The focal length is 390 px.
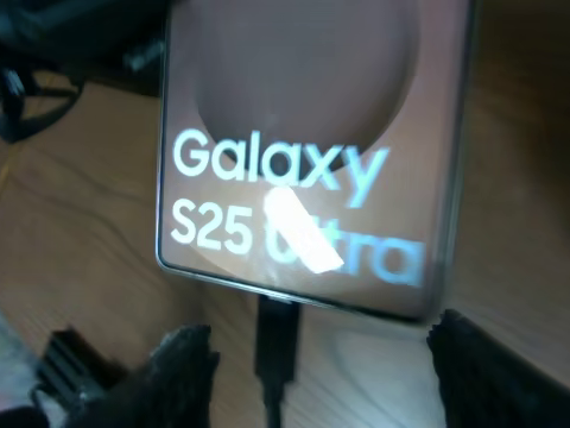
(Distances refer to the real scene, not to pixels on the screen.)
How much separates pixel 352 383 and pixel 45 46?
0.993 ft

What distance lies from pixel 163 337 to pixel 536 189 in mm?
393

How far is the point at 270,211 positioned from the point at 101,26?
0.215 ft

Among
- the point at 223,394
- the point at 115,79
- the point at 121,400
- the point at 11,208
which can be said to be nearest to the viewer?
the point at 121,400

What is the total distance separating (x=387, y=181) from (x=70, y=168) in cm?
65.8

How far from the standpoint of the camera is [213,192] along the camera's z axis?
9.9 cm

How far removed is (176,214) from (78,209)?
0.555 m

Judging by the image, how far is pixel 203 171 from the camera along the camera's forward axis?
100 millimetres

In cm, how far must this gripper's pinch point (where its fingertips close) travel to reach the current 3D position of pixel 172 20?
9.5

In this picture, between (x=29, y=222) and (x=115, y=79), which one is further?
(x=29, y=222)

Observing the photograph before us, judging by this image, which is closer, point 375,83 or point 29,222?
point 375,83

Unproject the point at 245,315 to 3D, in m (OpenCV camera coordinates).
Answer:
(-0.039, 0.101, 0.386)

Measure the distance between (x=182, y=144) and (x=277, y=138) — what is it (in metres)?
0.027

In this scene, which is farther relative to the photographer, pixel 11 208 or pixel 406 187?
pixel 11 208

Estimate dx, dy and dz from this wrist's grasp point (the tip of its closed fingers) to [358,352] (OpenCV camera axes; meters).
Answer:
(0.055, 0.081, 0.222)

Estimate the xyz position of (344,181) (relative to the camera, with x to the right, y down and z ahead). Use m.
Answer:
(0.013, -0.007, 0.085)

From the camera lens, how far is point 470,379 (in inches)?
2.79

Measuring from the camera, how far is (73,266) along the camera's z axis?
0.562 metres

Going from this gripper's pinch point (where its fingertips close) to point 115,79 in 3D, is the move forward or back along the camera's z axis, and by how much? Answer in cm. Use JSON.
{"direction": "forward", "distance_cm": 3.9}

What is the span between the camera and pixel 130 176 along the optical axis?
540 millimetres

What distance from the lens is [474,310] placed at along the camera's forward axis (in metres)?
0.278

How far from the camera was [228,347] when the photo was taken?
388mm

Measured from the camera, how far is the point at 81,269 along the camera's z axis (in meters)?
0.548

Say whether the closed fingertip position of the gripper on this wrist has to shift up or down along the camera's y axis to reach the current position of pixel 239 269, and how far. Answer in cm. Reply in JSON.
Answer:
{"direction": "up", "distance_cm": 2.1}

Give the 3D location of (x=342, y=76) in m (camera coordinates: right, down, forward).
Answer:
(0.013, -0.031, 0.085)

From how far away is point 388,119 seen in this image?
8.0 centimetres

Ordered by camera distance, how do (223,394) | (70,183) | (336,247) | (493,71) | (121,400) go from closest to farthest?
(121,400) → (336,247) → (493,71) → (223,394) → (70,183)
